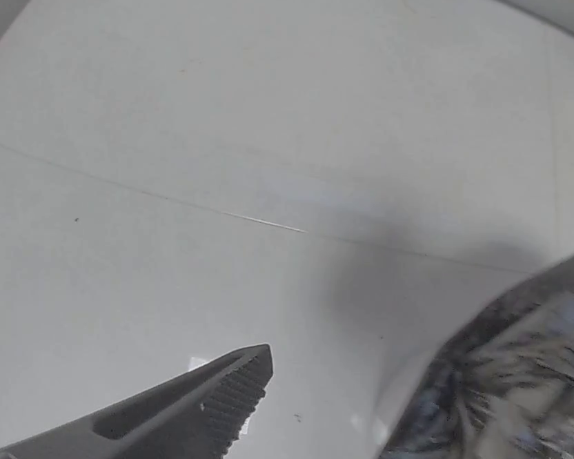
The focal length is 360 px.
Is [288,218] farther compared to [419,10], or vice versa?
[419,10]

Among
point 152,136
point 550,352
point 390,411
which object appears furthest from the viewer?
point 152,136

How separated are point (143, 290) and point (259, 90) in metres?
0.238

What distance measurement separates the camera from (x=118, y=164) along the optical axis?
378 millimetres

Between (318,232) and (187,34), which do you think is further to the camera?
(187,34)

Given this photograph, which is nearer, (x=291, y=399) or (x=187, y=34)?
(x=291, y=399)

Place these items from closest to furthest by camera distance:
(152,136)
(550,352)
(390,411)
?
(550,352)
(390,411)
(152,136)

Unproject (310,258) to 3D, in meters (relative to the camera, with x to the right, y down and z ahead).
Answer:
(0.022, 0.028, 0.352)

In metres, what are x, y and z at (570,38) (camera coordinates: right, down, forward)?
(0.479, -0.342, 0.436)

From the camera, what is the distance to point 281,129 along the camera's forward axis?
0.386m

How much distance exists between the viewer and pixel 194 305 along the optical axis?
0.344m

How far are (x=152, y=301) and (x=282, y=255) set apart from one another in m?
0.129

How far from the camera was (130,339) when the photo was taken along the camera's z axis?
1.105 feet

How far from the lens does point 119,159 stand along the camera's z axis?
379 millimetres

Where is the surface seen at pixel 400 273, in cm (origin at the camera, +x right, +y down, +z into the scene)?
(11.0, 4.6, 34.7)

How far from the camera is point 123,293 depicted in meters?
0.347

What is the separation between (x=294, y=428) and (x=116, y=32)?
1.574 feet

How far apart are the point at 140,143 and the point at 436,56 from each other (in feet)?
1.240

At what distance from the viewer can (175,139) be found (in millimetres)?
384

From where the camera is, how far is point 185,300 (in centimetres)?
34.5

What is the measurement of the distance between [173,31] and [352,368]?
429mm

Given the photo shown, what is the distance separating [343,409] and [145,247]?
0.235m

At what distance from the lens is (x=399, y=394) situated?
0.319 m
